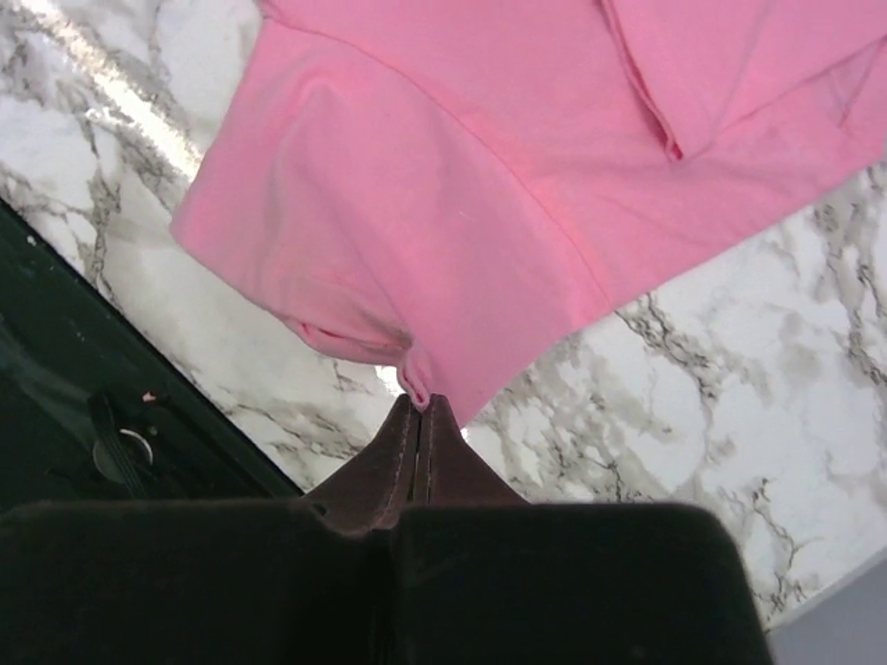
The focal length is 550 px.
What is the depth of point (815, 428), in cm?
30.5
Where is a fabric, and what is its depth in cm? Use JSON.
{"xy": [438, 183], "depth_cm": 24.6}
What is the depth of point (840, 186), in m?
0.273
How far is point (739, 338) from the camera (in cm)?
29.0
